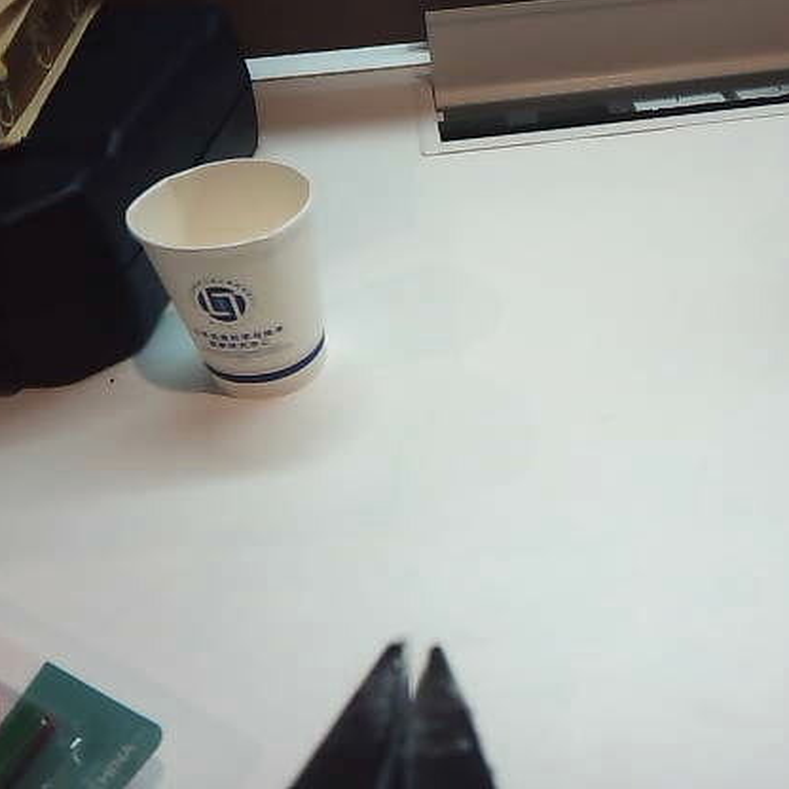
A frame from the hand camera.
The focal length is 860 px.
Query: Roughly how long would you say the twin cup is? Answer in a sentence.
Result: The estimate for the length of the twin cup is 10.2 cm.
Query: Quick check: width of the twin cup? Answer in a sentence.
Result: The span of the twin cup from edge to edge is 6.4 cm.
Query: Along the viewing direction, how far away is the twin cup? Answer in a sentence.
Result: Seen from the camera, the twin cup lies at a depth of 33.4 cm.
